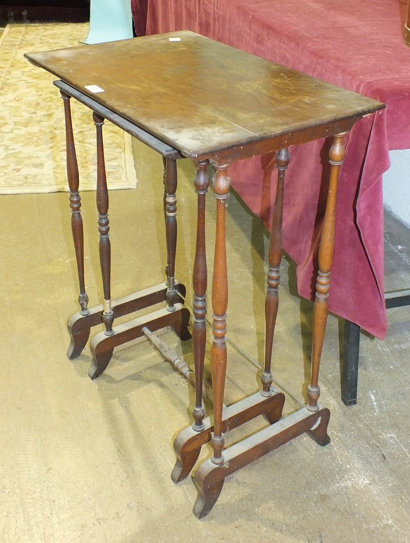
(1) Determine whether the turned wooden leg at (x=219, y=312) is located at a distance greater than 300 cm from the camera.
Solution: no
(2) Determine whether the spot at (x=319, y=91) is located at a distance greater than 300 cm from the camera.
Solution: no
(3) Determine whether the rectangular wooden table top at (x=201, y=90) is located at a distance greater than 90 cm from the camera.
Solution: yes
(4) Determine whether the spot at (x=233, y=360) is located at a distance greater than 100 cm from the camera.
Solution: yes
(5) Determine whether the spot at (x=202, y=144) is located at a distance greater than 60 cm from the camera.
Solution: yes
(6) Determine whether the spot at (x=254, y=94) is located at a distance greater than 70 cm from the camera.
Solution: yes
